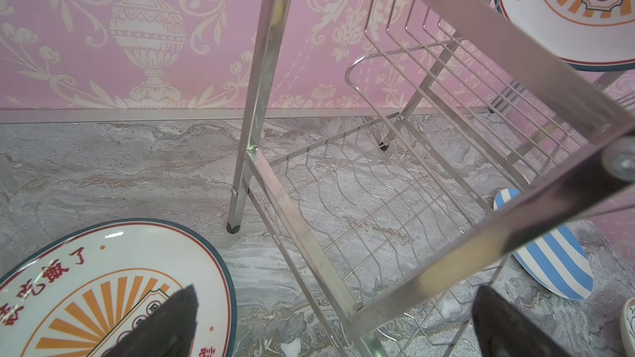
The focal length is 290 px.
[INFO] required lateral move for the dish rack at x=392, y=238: Right
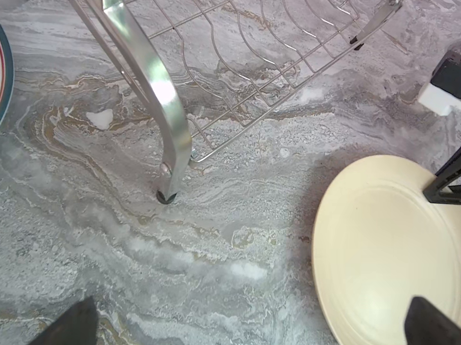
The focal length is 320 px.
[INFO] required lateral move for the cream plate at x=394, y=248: Right
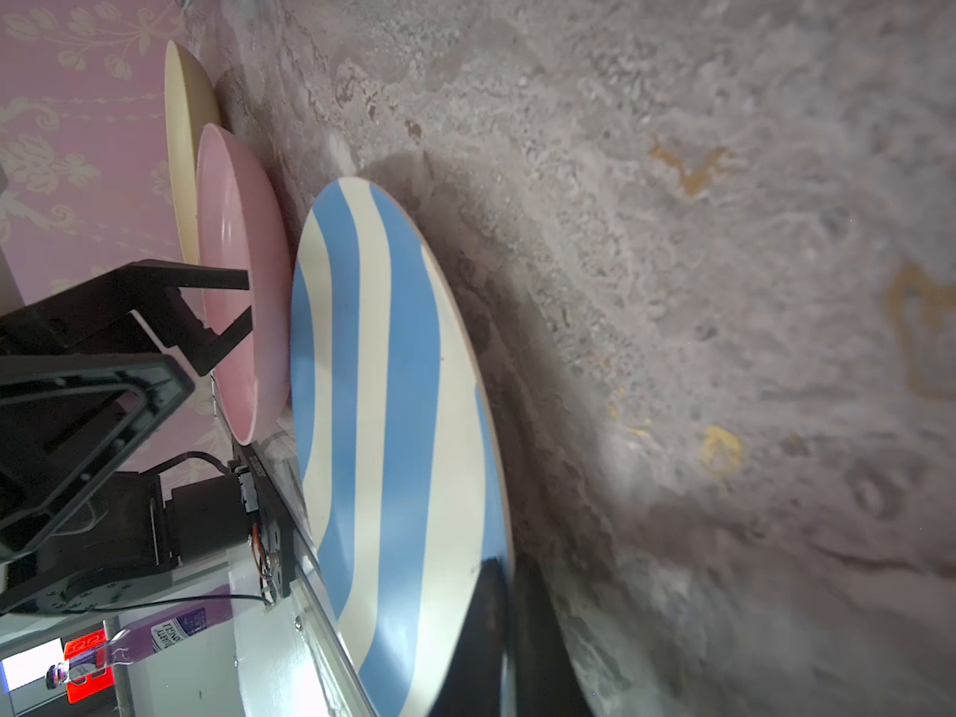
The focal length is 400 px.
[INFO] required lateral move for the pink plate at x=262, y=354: Left
